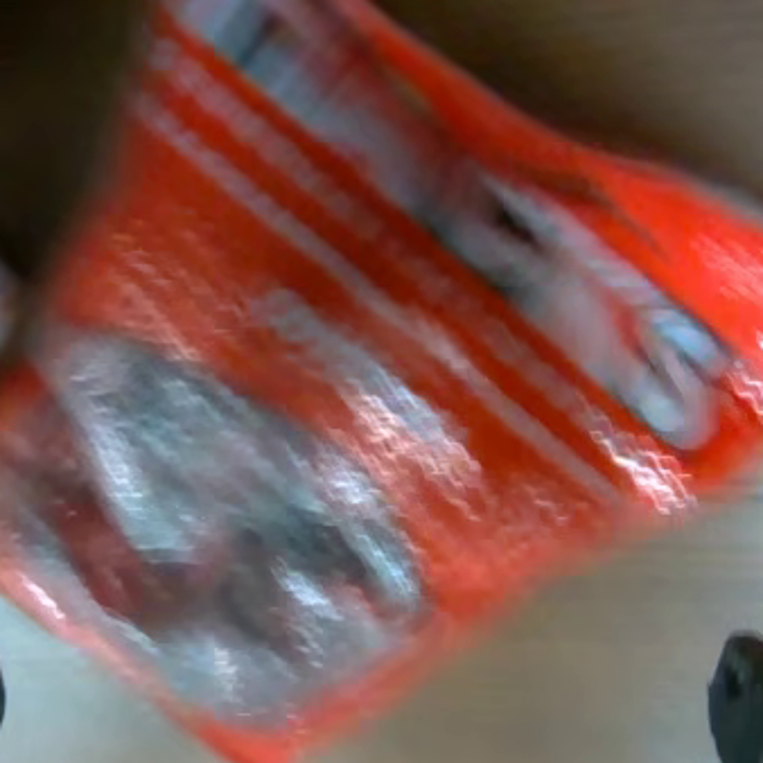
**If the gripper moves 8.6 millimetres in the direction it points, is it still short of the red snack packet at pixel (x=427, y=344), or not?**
yep

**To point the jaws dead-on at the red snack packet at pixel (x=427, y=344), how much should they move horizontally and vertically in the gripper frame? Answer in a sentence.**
Move 10 millimetres to the right and 37 millimetres up to align with the red snack packet at pixel (x=427, y=344).

